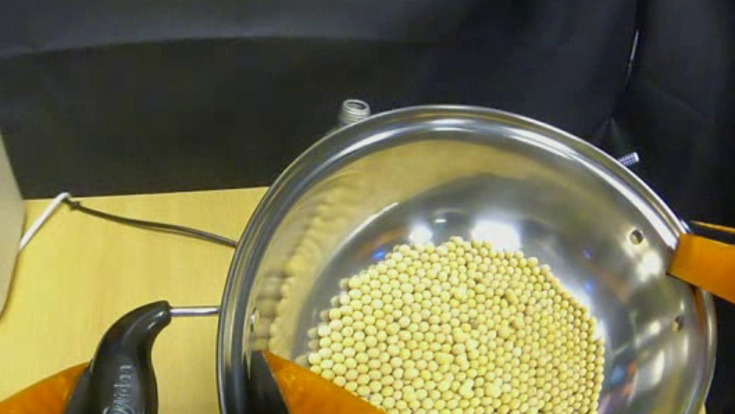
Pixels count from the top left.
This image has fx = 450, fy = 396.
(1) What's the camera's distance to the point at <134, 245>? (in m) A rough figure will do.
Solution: 0.43 m.
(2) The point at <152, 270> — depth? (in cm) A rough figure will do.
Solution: 41 cm.
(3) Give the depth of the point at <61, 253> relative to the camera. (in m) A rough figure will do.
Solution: 0.38 m.
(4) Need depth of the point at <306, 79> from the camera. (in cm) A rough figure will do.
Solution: 63 cm.
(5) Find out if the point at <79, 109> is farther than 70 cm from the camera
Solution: No.
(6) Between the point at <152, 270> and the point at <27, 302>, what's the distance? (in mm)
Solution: 135 mm.
